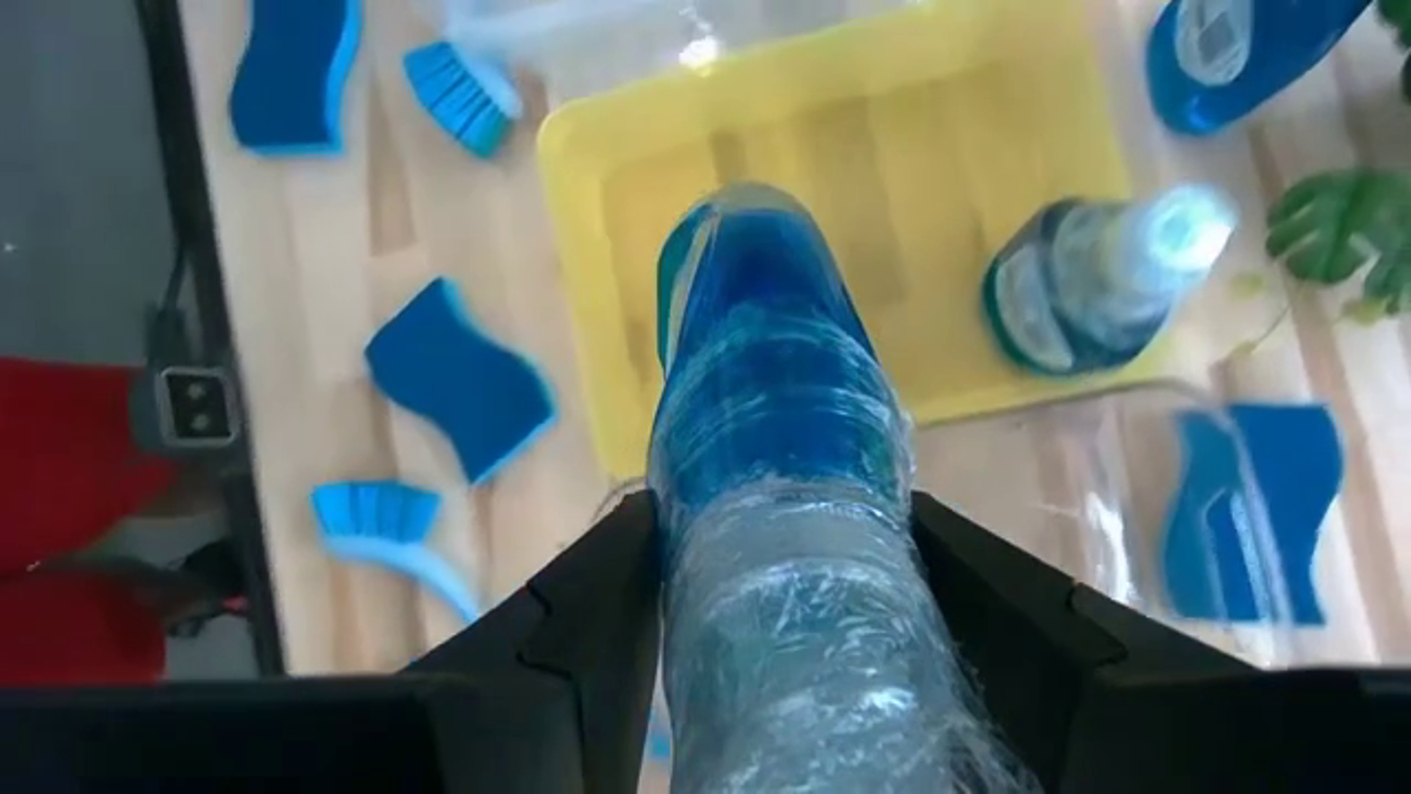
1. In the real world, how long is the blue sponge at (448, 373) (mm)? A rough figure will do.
107
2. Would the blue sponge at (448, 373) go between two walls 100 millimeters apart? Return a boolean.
true
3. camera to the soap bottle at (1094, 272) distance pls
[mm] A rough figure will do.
246
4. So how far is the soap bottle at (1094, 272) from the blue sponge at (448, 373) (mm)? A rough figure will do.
327
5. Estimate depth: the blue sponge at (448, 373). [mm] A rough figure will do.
405
